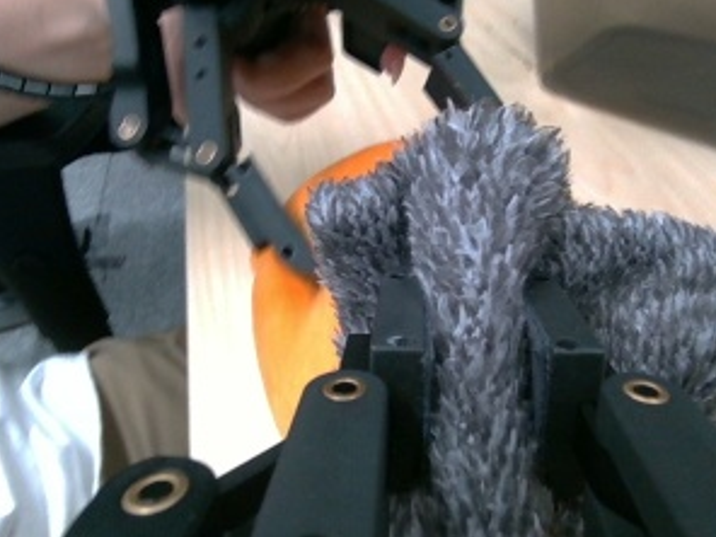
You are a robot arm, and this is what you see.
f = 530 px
Looking at this photo, what's the depth of the cloth seen at x=504, y=291? (Unit: millimetres) Just the number.
Answer:
78
what depth is point x=170, y=93 at
(Unit: millimetres) Just the number.
Answer:
169
Tell me the distance from the camera to point x=15, y=441. (Unit: millimetres) Just the number.
Answer:
308
